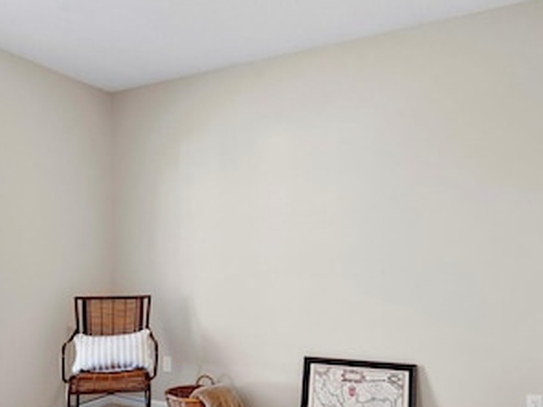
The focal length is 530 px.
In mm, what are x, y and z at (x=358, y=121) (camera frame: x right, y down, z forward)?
(537, -493, 3505)

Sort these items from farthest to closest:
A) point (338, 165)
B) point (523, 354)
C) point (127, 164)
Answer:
point (127, 164)
point (338, 165)
point (523, 354)

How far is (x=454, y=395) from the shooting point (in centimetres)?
305

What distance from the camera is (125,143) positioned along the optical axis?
4385 mm

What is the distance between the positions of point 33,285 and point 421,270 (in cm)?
259

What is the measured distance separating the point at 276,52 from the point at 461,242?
1741 mm

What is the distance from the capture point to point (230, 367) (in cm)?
374

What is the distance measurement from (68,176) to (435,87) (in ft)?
8.59

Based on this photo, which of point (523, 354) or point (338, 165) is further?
point (338, 165)

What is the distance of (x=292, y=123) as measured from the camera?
372 cm

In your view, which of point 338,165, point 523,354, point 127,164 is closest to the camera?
point 523,354

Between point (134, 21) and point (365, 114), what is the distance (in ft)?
4.92

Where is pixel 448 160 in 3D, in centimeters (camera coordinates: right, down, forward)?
(102, -23, 323)

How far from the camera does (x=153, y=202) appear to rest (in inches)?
166

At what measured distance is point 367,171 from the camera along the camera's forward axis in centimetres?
344

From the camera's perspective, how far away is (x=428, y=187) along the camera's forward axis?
3.26 meters

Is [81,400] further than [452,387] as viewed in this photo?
Yes

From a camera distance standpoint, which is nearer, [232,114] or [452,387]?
[452,387]

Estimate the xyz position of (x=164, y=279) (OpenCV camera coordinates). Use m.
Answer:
(-0.85, 0.61, 4.09)

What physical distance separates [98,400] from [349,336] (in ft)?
7.11

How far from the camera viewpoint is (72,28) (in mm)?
3285

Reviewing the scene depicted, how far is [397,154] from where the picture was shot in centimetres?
337

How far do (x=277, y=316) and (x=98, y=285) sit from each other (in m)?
1.54
